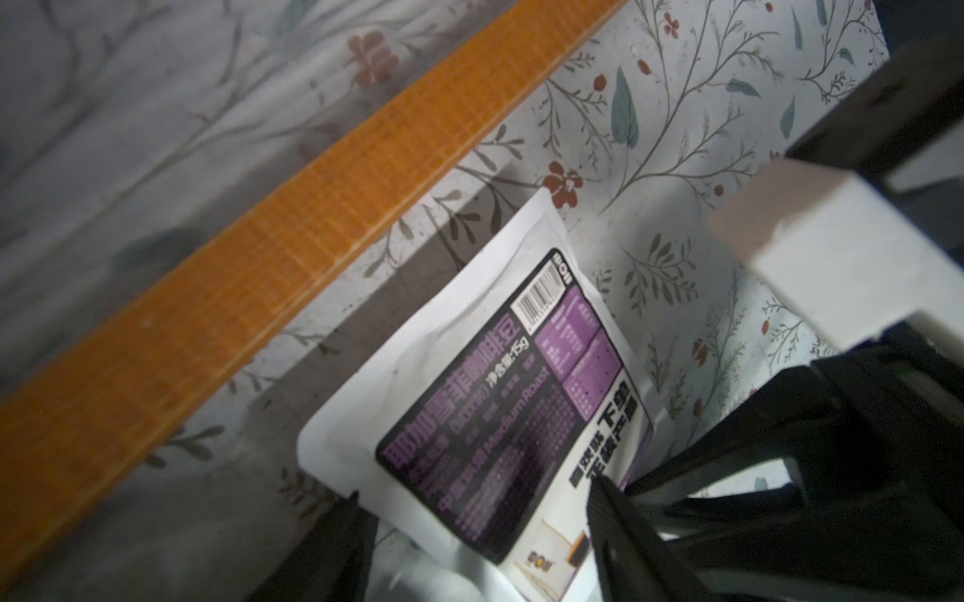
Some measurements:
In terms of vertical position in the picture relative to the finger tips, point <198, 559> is further down.
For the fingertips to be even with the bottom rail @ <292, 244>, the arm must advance 0.6 centimeters.
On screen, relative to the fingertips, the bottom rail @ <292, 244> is higher.
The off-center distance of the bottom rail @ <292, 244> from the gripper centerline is 4.0 centimeters to the left.
